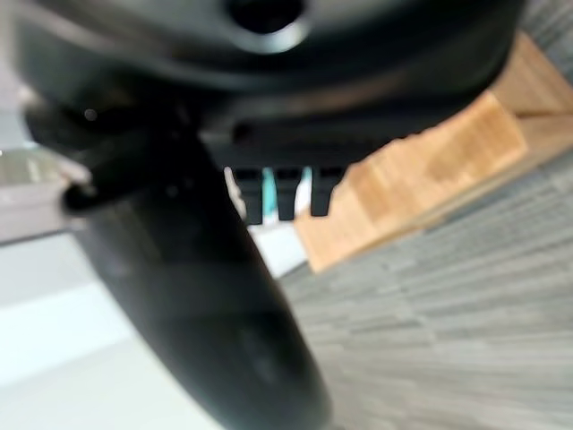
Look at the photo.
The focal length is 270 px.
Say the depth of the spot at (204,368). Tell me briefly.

Depth: 77 mm.

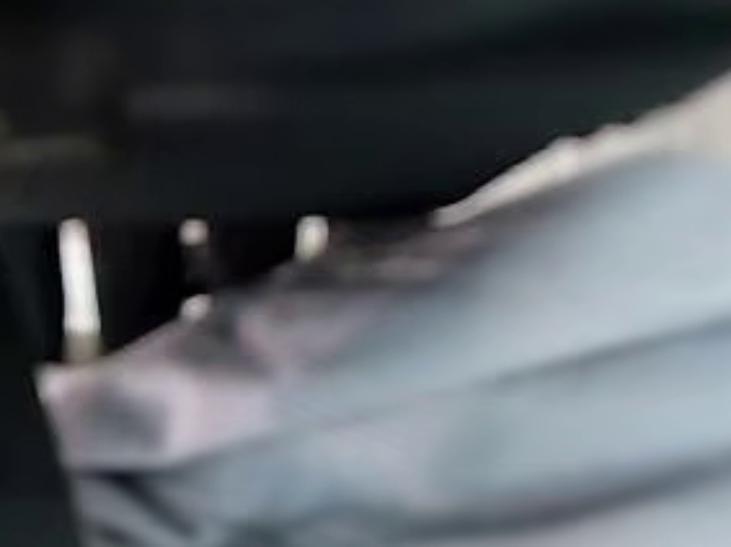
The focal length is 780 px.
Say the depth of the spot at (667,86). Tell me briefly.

Depth: 83 mm.

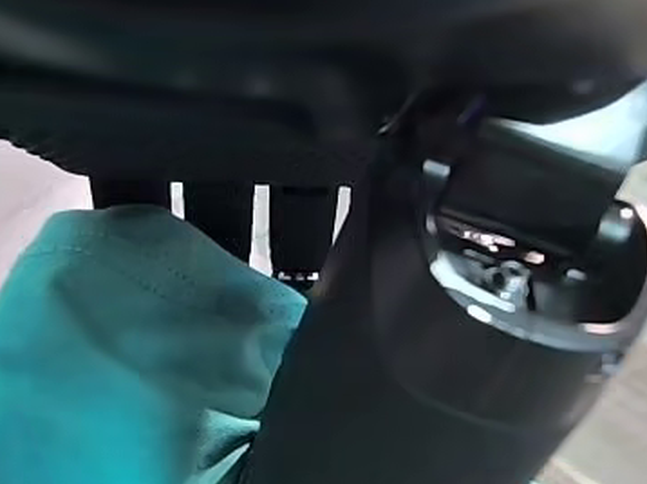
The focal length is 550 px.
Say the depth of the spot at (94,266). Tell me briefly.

Depth: 100 mm.

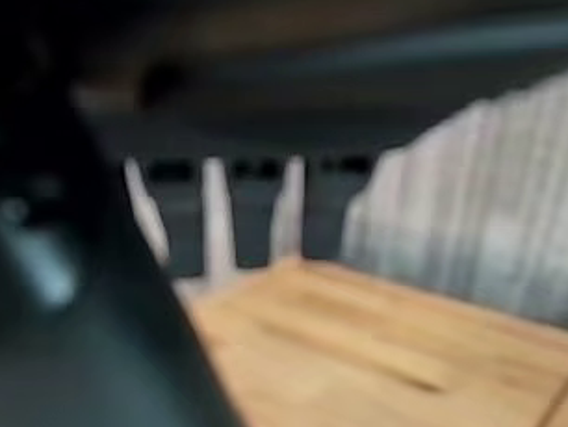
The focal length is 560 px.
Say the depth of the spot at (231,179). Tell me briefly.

Depth: 129 mm.

